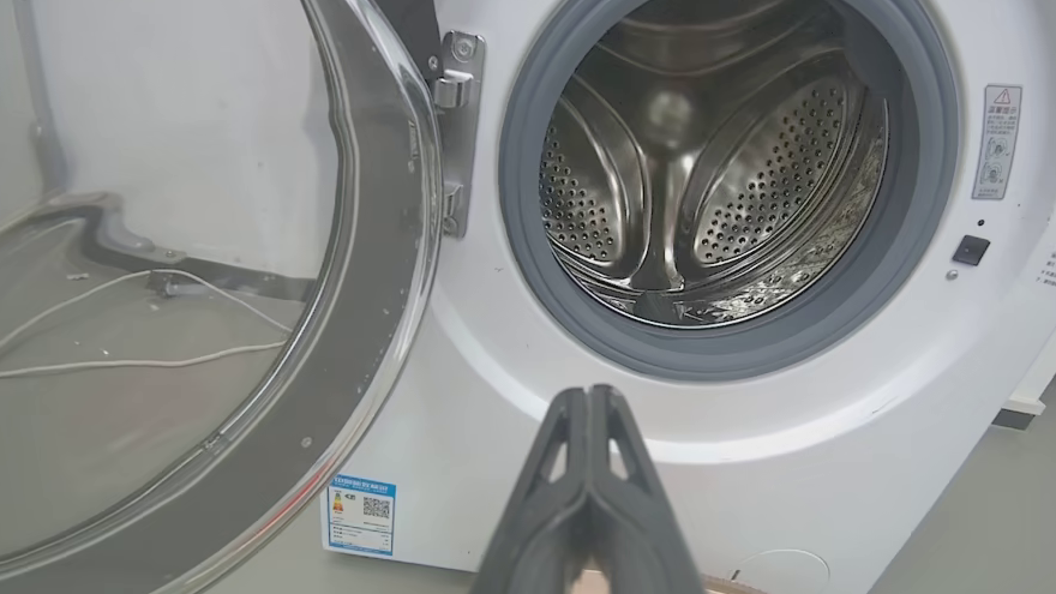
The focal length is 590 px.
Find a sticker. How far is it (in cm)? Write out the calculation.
Location: (1001, 112)
Edge pixels: (990, 198), (1005, 85)
Size in pixels = sqrt((1005 - 990)^2 + (198 - 85)^2) = 114 px
True size: about 8.1 cm
Distance = focal length * true size / size in pixels = 590 * 8.1 / 114 = 41.9 cm
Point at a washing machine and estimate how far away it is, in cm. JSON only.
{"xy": [249, 310], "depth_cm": 29.8}
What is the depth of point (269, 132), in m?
0.263
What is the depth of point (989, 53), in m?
0.397
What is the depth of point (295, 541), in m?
0.687
